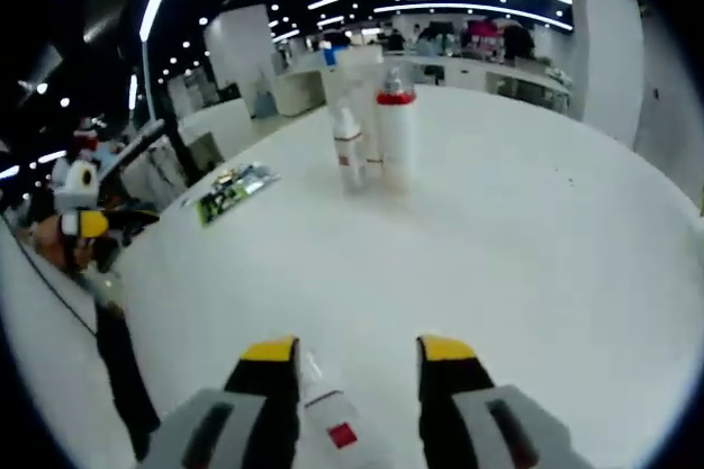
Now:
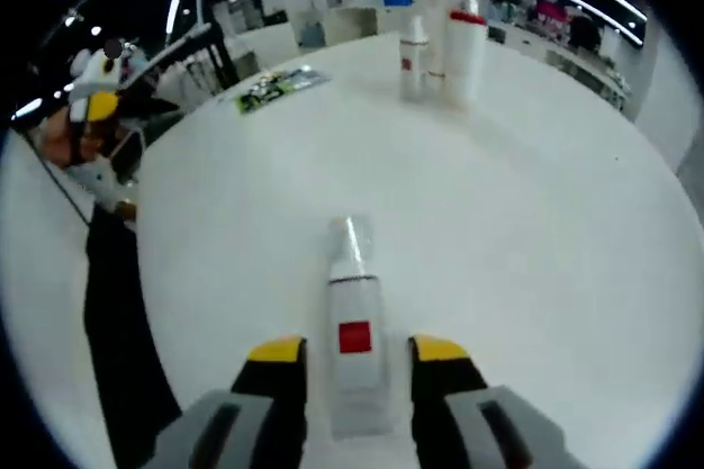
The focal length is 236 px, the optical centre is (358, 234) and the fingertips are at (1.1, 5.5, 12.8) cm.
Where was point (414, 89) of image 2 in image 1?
[355, 181]
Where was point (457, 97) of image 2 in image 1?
[397, 182]
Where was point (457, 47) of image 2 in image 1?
[389, 133]
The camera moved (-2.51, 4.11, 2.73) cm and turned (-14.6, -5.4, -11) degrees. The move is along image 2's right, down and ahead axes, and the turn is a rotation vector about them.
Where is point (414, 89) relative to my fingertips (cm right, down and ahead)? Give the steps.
Same point in image 1: (355, 181)
Lens distortion: too large to triangulate
Depth by eye ≈ 24.5 cm
Right of the camera ≈ 6.8 cm
Down from the camera ≈ -17.9 cm
From the fingertips = (right, down, depth) - fingertips = (6.8, -17.9, 24.5) - (1.1, 5.5, 12.8) = (5.7, -23.4, 11.7) cm
Between the fingers? no
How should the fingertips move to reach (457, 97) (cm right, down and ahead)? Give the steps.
Same point in image 1: (397, 182)
Lens distortion: too large to triangulate
Depth by eye ≈ 22.8 cm
Right of the camera ≈ 11.7 cm
Down from the camera ≈ -16.3 cm
From the fingertips = (right, down, depth) - fingertips = (11.7, -16.3, 22.8) - (1.1, 5.5, 12.8) = (10.6, -21.8, 10.0) cm
Between the fingers? no
